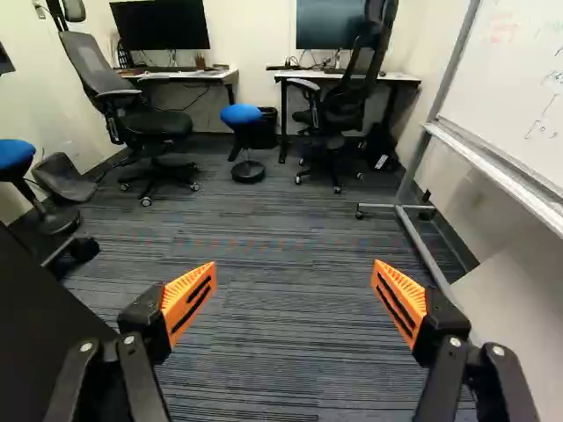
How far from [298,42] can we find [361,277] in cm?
206.1

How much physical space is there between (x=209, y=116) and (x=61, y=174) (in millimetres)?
1522

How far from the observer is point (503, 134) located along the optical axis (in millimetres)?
729

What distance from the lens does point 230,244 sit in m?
1.356

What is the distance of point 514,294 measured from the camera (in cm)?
79.4

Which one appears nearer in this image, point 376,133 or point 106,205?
point 106,205

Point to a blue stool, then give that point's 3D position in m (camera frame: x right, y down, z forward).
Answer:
[242, 114], at (-0.348, -0.786, 1.565)

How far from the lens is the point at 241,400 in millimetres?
775

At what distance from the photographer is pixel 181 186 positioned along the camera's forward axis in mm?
1867

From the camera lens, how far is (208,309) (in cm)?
103.1

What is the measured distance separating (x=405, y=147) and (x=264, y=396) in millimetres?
2178

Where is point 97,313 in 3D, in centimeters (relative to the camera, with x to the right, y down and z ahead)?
(-92.6, 45.0, 100.1)

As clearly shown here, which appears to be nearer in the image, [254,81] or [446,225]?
[446,225]

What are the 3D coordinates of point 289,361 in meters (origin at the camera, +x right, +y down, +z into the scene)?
(0.003, 0.589, 0.871)

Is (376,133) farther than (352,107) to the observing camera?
Yes

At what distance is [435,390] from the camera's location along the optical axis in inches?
3.28

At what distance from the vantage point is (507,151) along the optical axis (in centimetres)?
71.6

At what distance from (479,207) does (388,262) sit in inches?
22.50
